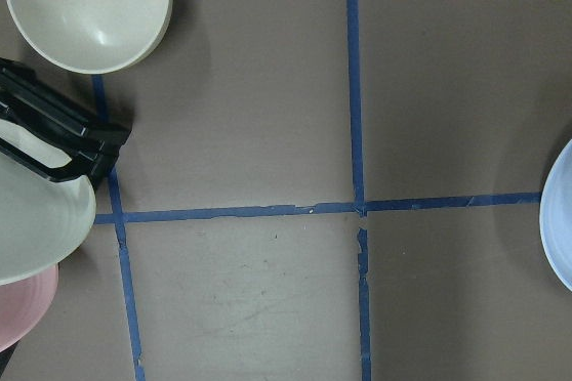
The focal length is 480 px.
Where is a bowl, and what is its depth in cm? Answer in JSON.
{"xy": [87, 36], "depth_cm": 43.0}
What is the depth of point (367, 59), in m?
0.43
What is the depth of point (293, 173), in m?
0.46
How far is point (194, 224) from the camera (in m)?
0.47
